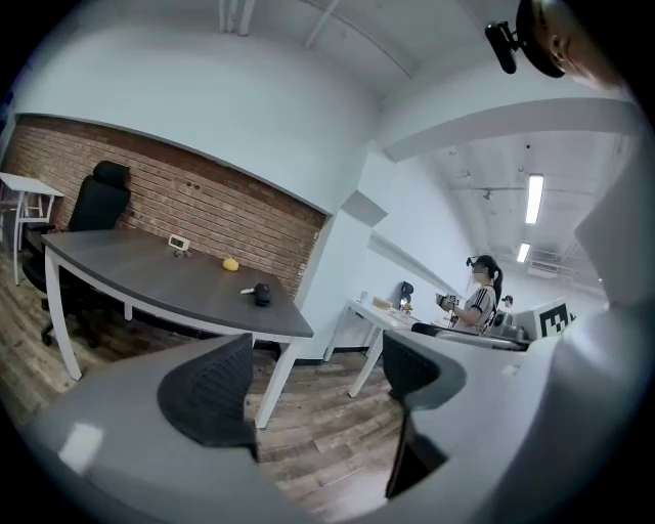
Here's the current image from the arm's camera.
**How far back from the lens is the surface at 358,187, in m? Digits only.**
1.099

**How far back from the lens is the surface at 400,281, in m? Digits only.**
2.108

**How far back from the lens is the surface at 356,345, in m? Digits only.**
1.893

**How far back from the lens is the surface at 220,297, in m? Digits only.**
0.523

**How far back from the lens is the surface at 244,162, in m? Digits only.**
0.894

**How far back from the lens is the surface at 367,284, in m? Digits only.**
1.804

